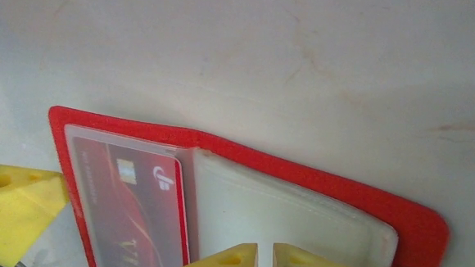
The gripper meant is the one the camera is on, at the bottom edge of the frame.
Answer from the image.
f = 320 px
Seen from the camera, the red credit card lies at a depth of 13.5 centimeters.
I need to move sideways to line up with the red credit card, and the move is 5.7 centimeters left.
